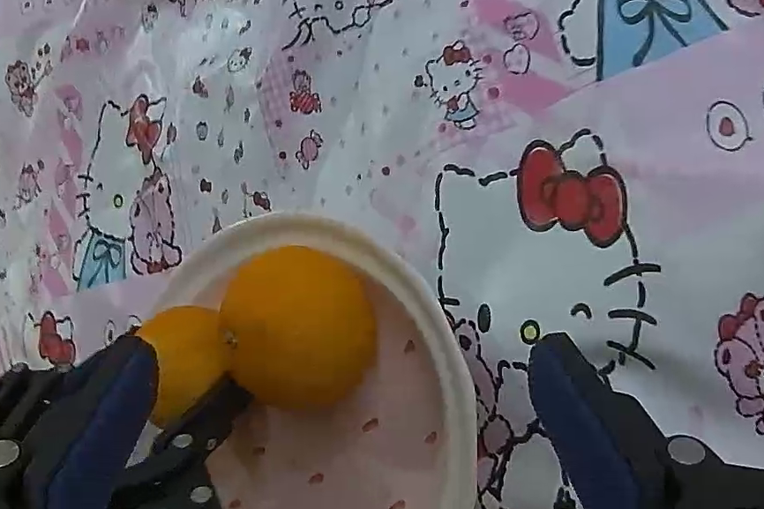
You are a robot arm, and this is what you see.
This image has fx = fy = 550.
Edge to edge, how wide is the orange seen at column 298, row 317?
About 2.1 inches
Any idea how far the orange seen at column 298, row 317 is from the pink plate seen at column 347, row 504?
About 3.4 inches
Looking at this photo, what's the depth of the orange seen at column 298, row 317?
About 7.4 inches
